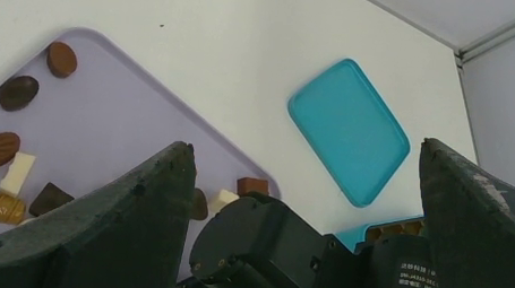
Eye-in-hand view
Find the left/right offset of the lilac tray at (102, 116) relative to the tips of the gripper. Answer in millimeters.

206 mm to the left

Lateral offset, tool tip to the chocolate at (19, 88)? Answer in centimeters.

25 cm to the left

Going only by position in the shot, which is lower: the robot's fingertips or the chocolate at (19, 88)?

the robot's fingertips

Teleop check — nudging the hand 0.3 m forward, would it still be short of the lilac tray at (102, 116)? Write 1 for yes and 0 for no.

0

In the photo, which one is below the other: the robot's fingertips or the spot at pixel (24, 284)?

the spot at pixel (24, 284)

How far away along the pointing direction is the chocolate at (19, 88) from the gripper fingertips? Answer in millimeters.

195 mm

